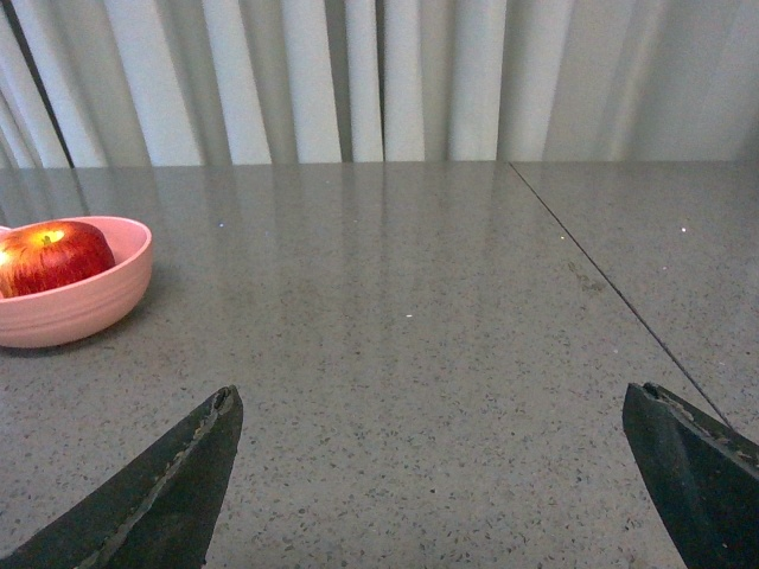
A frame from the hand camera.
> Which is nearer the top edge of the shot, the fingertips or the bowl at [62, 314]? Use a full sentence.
The bowl at [62, 314] is nearer the top of the shot than the fingertips.
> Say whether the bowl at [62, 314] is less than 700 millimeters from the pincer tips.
Yes.
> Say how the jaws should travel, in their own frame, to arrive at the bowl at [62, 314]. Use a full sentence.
In the end effector's frame, the offset from the fingertips to the bowl at [62, 314] is 198 millimeters left, 83 millimeters down and 158 millimeters forward.
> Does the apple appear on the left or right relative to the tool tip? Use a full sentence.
Horizontally, the apple is offset from the gripper to the left.
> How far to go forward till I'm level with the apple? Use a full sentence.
For the fingertips to be even with the apple, the arm must advance 197 millimeters.
